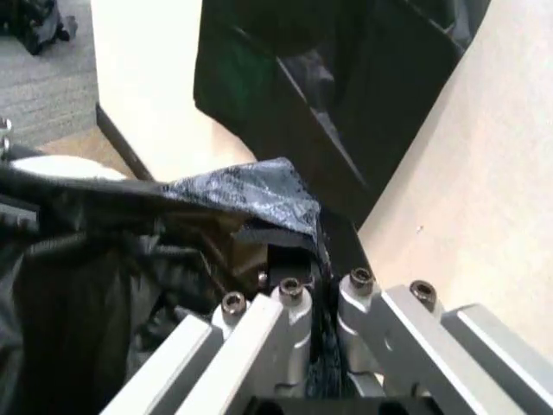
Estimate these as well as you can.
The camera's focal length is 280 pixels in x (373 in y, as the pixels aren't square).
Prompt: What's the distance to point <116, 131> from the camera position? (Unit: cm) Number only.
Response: 78.3

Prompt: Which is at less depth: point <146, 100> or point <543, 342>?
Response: point <543, 342>

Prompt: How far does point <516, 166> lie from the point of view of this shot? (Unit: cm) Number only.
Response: 25.6

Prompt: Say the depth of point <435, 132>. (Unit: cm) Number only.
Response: 29.2

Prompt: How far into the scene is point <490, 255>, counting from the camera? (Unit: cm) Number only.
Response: 29.2

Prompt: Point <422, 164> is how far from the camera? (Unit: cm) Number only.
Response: 31.0

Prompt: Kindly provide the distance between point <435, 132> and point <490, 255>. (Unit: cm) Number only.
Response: 11.3

